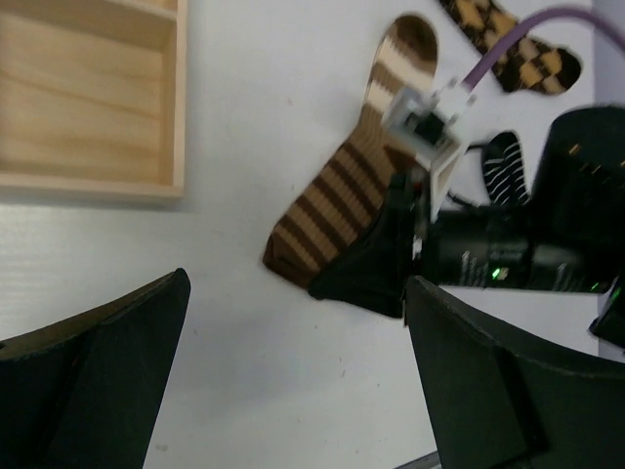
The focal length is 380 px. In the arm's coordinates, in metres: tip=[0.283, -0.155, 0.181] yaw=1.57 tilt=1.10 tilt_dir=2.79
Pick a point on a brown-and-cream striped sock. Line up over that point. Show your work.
Brown-and-cream striped sock: at (339, 204)
Spot straight below the gripper: (183, 278)
Gap right in the image: about 0.135 m
Gap up in the image: about 0.069 m
Image right, in the arm's axes = (cos(yaw), sin(yaw)) = (cos(1.57), sin(1.57)) = (0.001, 1.000)
Image up, in the arm's axes = (-sin(yaw), cos(yaw)) = (-1.000, 0.001)
Move = gap right * image right + gap up * image up = 0.135 * (0.001, 1.000) + 0.069 * (-1.000, 0.001) = (-0.069, 0.135) m
Goal = tip + move = (0.283, -0.155) + (-0.069, 0.135) = (0.214, -0.020) m
Distance to move = sqrt((-0.069)^2 + 0.135^2) = 0.152 m
Lined up to begin with (within 0.02 m)? 0.152 >= 0.02, so no
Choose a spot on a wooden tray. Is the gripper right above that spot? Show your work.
Wooden tray: at (94, 68)
Spot straight below the gripper: (183, 278)
Gap right in the image: about -0.069 m
Gap up in the image: about 0.138 m
Image right, in the arm's axes = (cos(yaw), sin(yaw)) = (cos(1.57), sin(1.57)) = (0.001, 1.000)
Image up, in the arm's axes = (-sin(yaw), cos(yaw)) = (-1.000, 0.001)
Move = gap right * image right + gap up * image up = -0.069 * (0.001, 1.000) + 0.138 * (-1.000, 0.001) = (-0.138, -0.069) m
Goal = tip + move = (0.283, -0.155) + (-0.138, -0.069) = (0.145, -0.224) m
Distance to move = sqrt((-0.138)^2 + (-0.069)^2) = 0.154 m
Lined up (within 0.02 m)? 0.154 >= 0.02, so no
